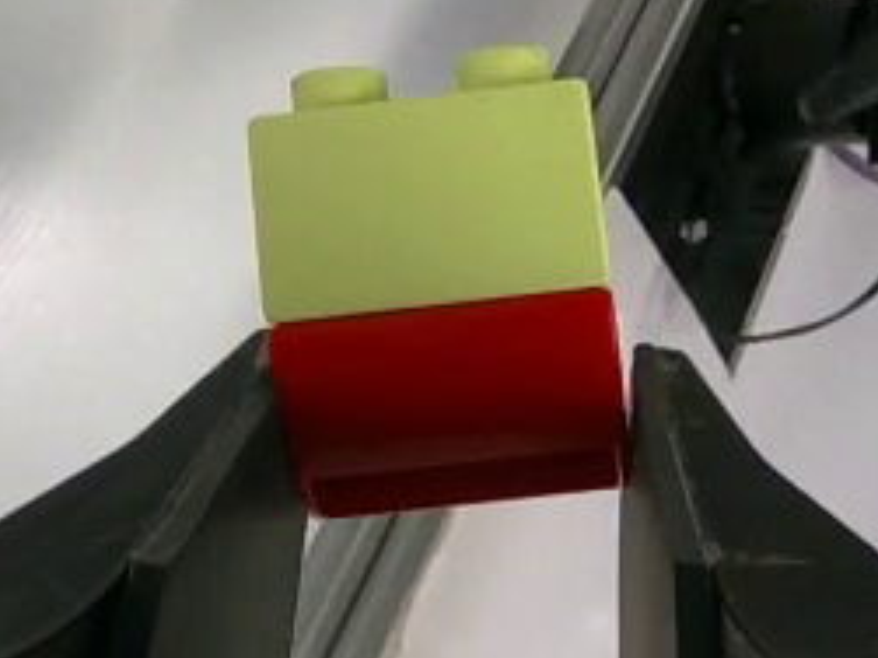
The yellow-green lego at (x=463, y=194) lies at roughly 12.5 centimeters from the camera.
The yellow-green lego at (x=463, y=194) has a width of 1.9 centimeters.
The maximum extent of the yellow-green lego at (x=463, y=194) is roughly 3.1 centimeters.
